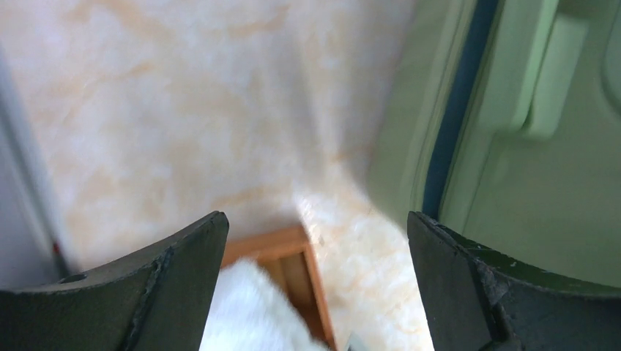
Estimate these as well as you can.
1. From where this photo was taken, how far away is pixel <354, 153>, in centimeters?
About 29.5 centimeters.
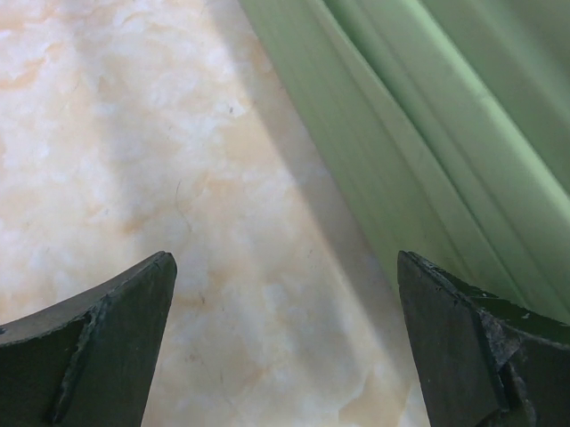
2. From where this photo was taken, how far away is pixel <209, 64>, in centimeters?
About 27.3 centimeters.
